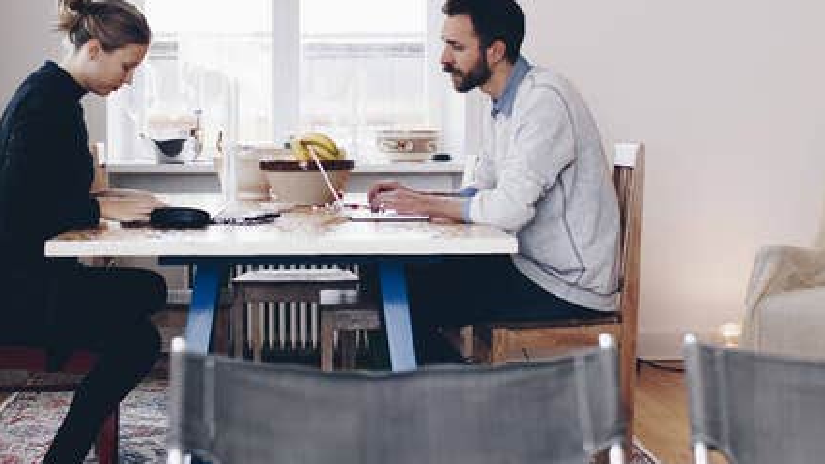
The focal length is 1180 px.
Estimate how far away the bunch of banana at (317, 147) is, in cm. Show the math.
Endpoints: (288, 149), (341, 146)
True span: about 14.0 cm
Span in pixels = sqrt((341 - 288)^2 + (149 - 146)^2) = 53 px
Depth = focal length * true span / span in pixels = 1180 * 14.0 / 53 = 311.7 cm
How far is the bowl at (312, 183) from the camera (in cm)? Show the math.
Endpoints: (259, 168), (352, 169)
True span: about 24.1 cm
Span in pixels = sqrt((352 - 259)^2 + (169 - 168)^2) = 93 px
Depth = focal length * true span / span in pixels = 1180 * 24.1 / 93 = 305.8 cm
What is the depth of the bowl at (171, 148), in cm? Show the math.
Endpoints: (151, 147), (196, 145)
True span: about 18.2 cm
Span in pixels = sqrt((196 - 151)^2 + (147 - 145)^2) = 45 px
Depth = focal length * true span / span in pixels = 1180 * 18.2 / 45 = 477.2 cm
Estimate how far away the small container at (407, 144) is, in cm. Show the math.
Endpoints: (375, 143), (439, 143)
True span: about 26.4 cm
Span in pixels = 439 - 375 = 64 px
Depth = focal length * true span / span in pixels = 1180 * 26.4 / 64 = 486.8 cm
